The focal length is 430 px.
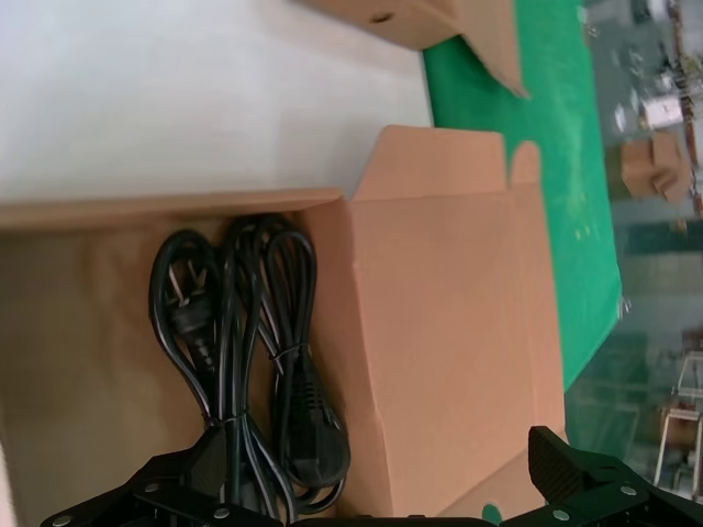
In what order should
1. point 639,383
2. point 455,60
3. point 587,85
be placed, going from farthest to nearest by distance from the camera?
point 639,383, point 587,85, point 455,60

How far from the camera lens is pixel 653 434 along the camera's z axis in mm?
3988

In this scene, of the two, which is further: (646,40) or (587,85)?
(646,40)

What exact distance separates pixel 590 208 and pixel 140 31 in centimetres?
76.2

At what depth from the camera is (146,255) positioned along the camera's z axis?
0.741 ft

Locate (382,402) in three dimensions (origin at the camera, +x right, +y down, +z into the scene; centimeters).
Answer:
(1.9, 8.8, 27.7)

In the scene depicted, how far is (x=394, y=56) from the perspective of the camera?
1.336 ft

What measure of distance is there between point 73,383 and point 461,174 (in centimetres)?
27.7

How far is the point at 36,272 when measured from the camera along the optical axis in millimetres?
190

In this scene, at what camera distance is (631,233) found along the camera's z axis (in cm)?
395.7

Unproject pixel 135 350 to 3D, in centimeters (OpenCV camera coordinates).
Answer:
(-11.1, 4.4, 21.9)

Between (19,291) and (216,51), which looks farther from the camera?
(216,51)

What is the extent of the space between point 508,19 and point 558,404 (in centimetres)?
48.8

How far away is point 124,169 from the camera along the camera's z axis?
0.23 m

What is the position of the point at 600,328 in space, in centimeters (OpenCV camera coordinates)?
(44.2, 11.4, 76.5)

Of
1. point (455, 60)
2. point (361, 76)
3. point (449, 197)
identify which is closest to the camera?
point (449, 197)

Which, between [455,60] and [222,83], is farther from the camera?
[455,60]

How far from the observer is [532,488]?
1.232 feet

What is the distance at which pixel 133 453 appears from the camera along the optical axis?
21.5 centimetres

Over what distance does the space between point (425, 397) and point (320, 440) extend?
0.297 ft

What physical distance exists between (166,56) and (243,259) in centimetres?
12.7

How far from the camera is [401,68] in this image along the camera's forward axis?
0.41m

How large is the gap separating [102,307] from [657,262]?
5.52 m
